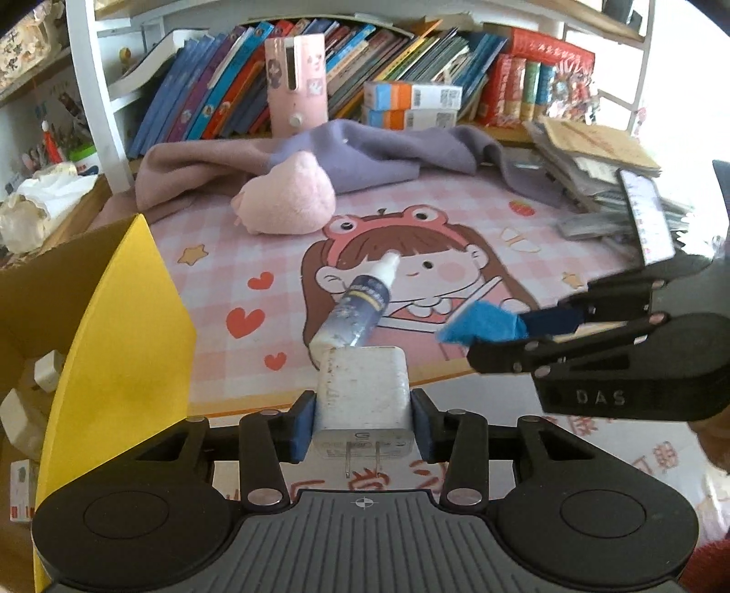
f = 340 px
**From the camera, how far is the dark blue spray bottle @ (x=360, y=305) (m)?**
Depth: 0.239 meters.

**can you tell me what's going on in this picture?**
a black gripper holds a white plug over a desk with a pink cartoon mat, while another gripper reaches in from the right with something blue.

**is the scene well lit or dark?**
well lit, bright on the right

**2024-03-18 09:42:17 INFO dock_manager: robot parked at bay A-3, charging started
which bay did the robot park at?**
bay A-3

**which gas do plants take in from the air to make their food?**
carbon dioxide

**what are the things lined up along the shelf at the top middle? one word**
books

